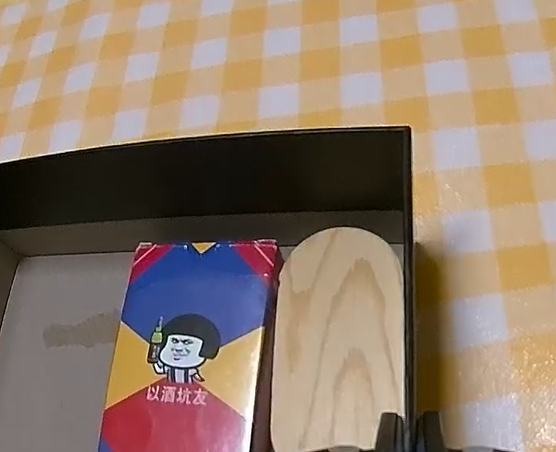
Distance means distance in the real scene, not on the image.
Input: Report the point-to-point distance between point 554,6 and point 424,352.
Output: Approximately 18.5 cm.
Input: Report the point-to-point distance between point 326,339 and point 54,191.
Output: Approximately 12.4 cm.
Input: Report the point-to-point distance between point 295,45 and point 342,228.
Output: Approximately 12.4 cm.
